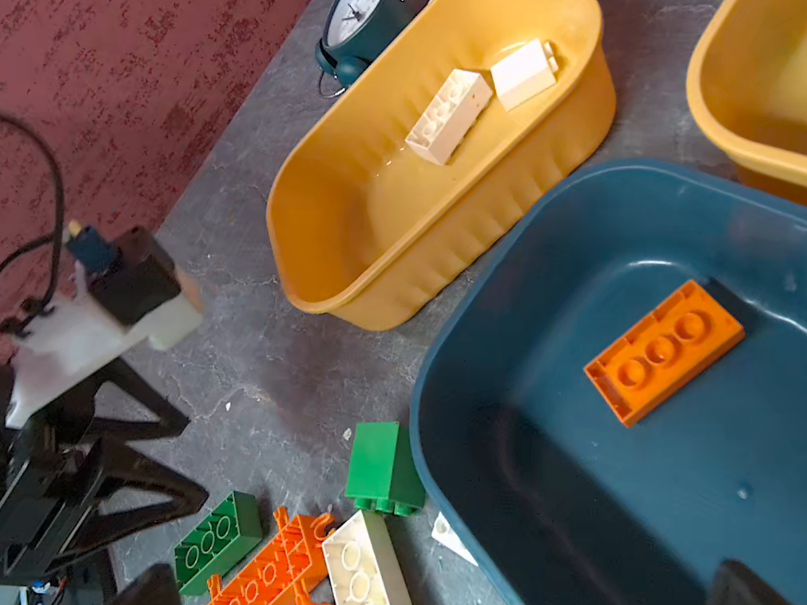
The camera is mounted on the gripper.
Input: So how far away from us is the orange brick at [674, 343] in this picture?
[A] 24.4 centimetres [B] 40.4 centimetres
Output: A
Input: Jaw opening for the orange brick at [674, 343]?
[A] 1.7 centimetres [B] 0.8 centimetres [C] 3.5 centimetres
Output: C
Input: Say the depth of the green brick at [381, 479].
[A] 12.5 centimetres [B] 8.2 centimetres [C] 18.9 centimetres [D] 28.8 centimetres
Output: D
